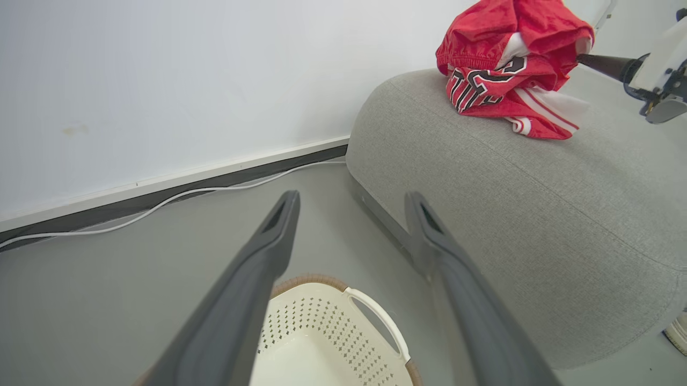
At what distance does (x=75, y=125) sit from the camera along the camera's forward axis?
1.128 ft

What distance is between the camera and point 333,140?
68.9cm

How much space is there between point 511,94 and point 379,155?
215 millimetres

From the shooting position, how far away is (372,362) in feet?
1.091

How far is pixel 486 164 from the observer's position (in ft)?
1.126

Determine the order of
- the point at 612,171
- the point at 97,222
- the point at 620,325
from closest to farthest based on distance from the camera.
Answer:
the point at 620,325 → the point at 612,171 → the point at 97,222

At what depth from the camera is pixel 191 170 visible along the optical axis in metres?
0.501

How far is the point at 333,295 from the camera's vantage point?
345 millimetres

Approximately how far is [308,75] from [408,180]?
0.291 metres

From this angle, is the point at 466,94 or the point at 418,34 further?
the point at 418,34

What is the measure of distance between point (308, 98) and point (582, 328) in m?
0.567

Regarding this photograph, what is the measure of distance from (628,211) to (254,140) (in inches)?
23.04

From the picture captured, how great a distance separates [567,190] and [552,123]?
0.100 m

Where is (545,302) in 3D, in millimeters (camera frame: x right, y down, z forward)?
(244, 140, 306)

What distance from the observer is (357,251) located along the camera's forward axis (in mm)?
528

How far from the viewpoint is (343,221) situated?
1.891 ft

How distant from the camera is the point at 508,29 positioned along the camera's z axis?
0.318 m

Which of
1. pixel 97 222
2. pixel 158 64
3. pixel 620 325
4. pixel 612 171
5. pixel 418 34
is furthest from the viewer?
pixel 418 34

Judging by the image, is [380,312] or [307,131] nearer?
[380,312]

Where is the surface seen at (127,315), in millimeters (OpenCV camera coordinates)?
(-303, 183, 355)

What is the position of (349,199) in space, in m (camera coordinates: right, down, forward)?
(0.017, 0.033, 0.629)

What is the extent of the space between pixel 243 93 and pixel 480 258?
46.8 cm

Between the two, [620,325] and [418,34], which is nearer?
[620,325]
